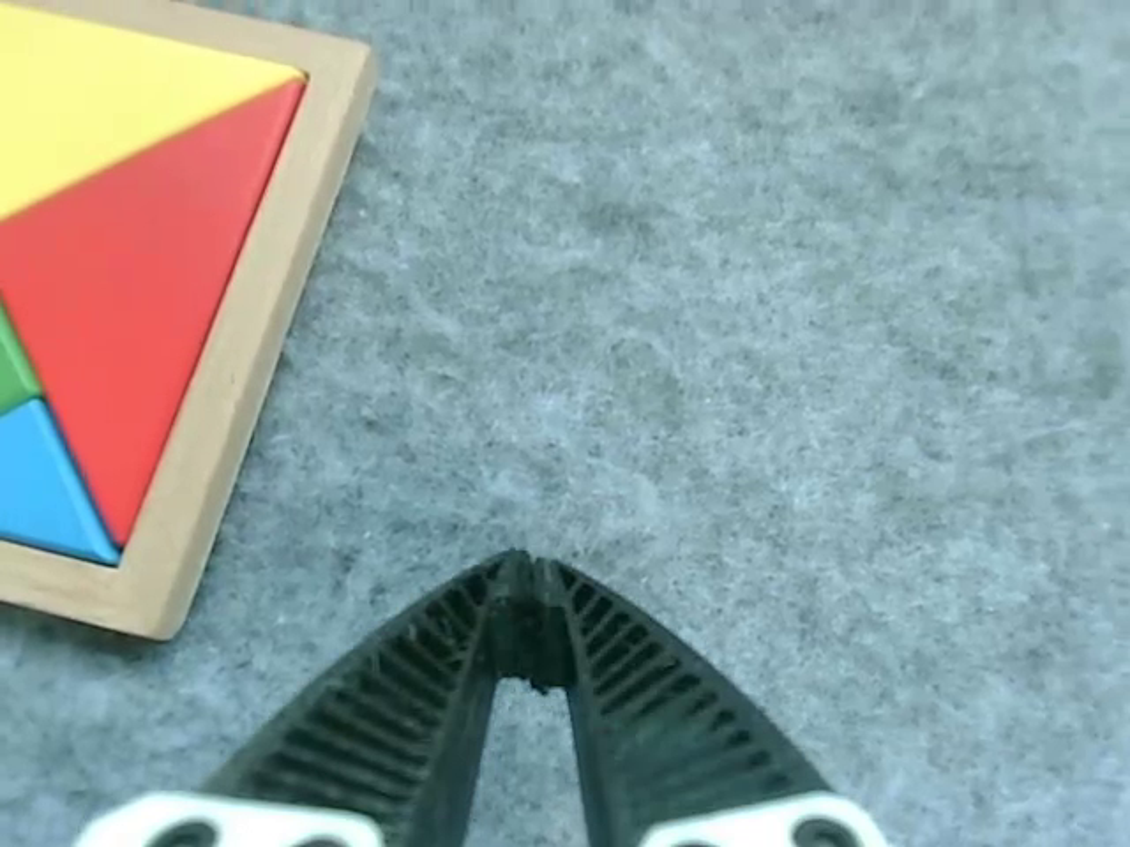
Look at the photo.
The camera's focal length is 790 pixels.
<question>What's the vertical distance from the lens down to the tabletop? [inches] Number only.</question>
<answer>5.9</answer>
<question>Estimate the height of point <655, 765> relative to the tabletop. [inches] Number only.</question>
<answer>2.3</answer>
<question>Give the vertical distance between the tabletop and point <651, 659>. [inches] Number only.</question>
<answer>1.7</answer>
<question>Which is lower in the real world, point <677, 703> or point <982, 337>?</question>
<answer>point <982, 337></answer>
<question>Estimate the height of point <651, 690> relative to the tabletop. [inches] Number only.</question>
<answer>1.9</answer>
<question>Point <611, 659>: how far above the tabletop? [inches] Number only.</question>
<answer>1.7</answer>
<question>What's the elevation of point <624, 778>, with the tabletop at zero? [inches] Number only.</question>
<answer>2.4</answer>
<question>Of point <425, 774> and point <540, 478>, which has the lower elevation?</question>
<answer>point <540, 478></answer>
